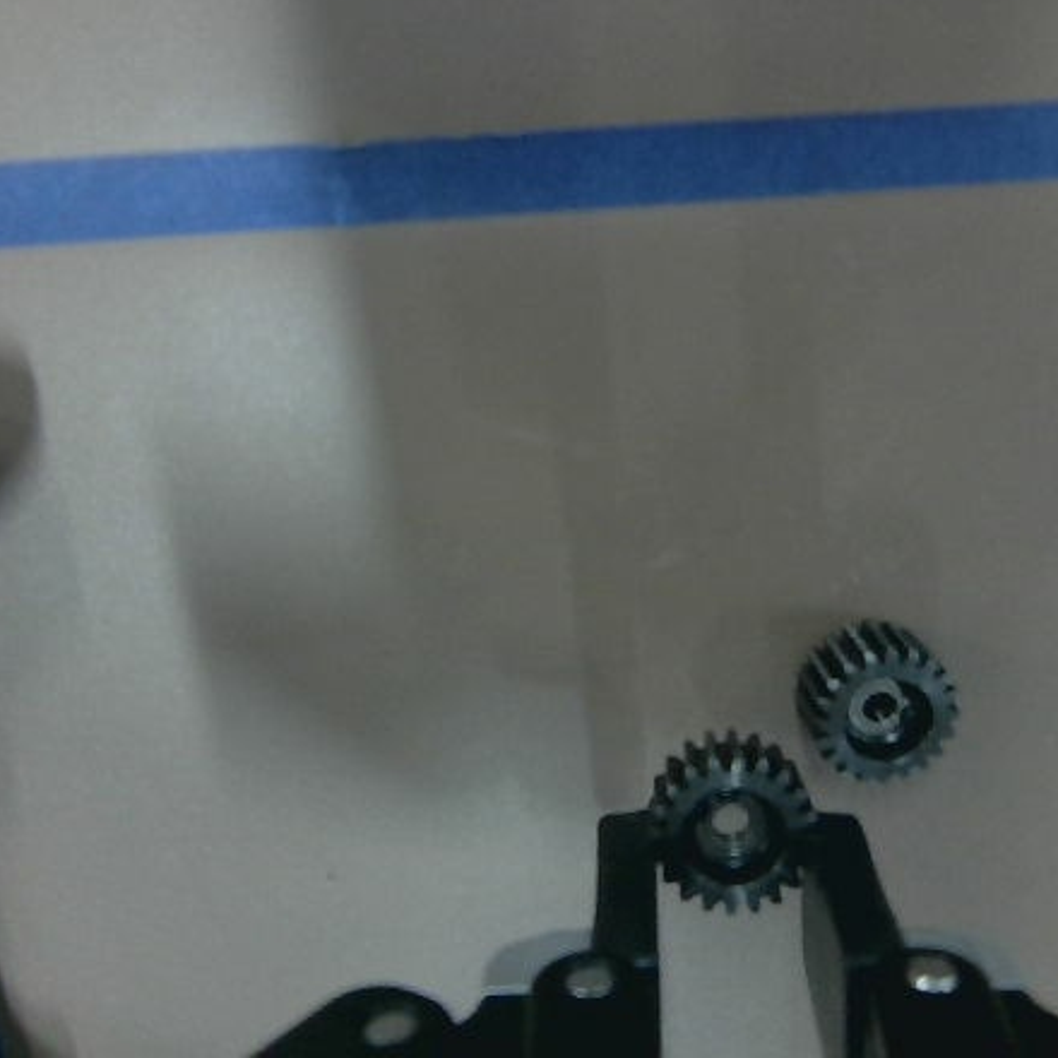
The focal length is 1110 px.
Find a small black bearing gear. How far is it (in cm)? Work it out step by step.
Position in the image: (871, 691)
Edge pixels: (828, 643), (924, 763)
Apparent size = √((924 - 828)² + (763 - 643)²) = 154 px
Real size ≈ 2.1 cm
Distance from the camera = focal length × real size / apparent size = 1110 × 2.1 / 154 = 15.1 cm
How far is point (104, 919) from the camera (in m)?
0.160
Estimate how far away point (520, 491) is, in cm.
15.0
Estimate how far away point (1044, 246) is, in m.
0.150
